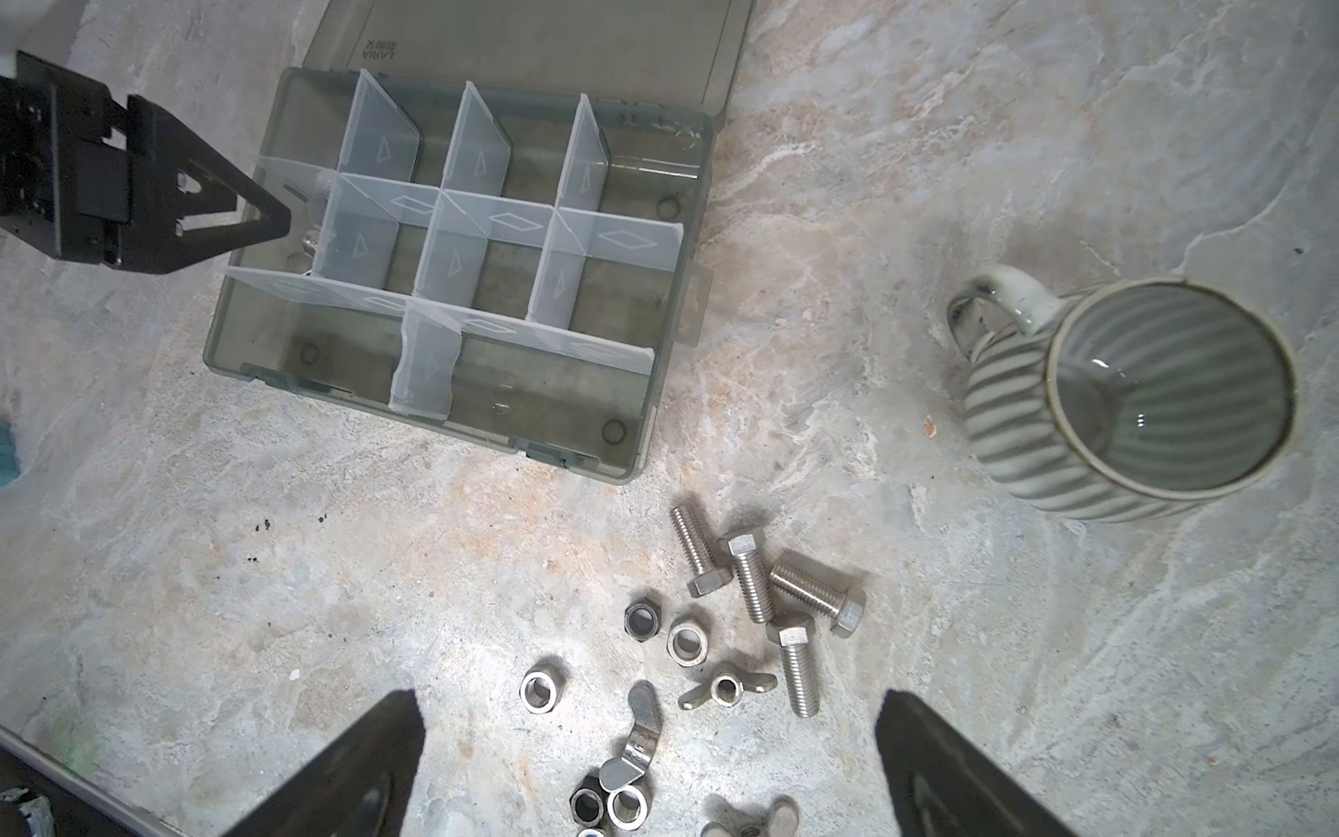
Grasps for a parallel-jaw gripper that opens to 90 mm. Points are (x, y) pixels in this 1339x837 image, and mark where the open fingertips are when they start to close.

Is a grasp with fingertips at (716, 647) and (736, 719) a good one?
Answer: Yes

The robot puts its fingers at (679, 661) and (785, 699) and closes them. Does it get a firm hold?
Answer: No

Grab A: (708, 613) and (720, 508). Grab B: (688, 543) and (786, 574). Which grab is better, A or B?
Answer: A

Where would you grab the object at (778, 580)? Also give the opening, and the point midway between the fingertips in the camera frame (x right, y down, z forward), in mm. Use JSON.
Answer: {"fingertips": [[746, 638], [784, 545]], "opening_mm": 54, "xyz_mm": [70, 77, 274]}

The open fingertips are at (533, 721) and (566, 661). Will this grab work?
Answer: Yes

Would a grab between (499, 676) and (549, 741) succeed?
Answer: No

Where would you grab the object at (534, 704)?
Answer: [[520, 654], [569, 721]]

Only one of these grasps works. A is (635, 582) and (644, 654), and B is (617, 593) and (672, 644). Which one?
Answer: A

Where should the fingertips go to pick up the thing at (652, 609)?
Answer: [[630, 653], [656, 580]]

